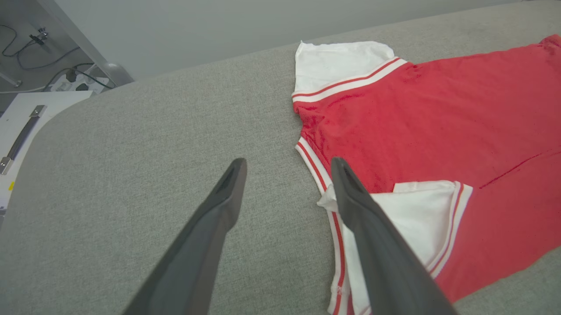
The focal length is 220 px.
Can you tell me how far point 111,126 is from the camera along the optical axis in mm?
271

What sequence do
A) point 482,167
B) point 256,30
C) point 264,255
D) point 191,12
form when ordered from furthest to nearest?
point 256,30 → point 191,12 → point 482,167 → point 264,255

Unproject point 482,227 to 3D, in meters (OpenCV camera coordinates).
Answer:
(0.190, 0.074, 0.194)

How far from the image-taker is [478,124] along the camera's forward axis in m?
0.241

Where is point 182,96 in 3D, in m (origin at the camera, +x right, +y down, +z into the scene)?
(-0.134, -0.072, 0.286)

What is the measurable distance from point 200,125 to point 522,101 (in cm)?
40.4

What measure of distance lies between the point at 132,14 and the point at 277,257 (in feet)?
1.745

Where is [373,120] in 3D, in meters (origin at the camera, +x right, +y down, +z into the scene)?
(0.103, -0.033, 0.240)

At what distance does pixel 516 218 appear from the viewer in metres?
0.196

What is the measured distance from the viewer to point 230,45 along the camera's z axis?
53.3 centimetres

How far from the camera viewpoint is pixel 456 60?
0.923 feet

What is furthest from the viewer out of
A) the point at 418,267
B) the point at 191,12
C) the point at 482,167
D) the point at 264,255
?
the point at 191,12

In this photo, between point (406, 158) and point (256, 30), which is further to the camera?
point (256, 30)

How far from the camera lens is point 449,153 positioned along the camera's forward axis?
0.735 feet

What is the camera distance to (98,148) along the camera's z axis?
25.4cm

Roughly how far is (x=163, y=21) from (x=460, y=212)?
0.590 m

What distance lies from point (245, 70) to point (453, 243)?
30.9 centimetres

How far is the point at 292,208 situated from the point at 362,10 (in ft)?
1.810

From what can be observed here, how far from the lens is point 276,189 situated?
21.5 centimetres

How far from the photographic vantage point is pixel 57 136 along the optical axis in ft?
0.912

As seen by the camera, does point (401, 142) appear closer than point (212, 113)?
Yes

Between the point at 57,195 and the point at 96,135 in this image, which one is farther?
the point at 96,135

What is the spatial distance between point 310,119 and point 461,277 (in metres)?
0.199
